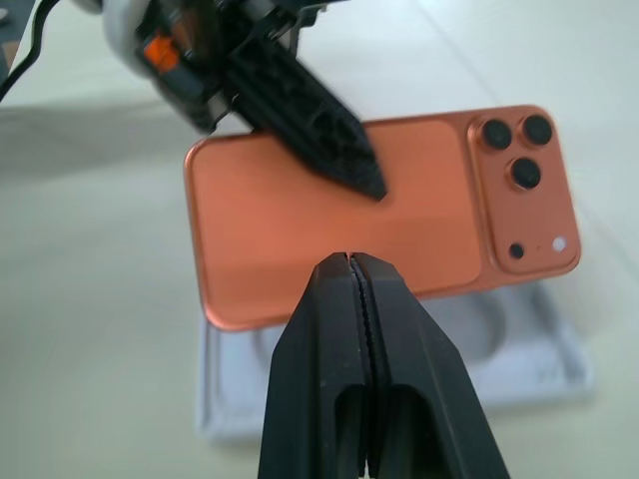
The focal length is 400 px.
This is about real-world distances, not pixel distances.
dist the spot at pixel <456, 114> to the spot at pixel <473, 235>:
49 mm.
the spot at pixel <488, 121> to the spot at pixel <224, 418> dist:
173 mm.
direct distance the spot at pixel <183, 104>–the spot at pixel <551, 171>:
150 mm.
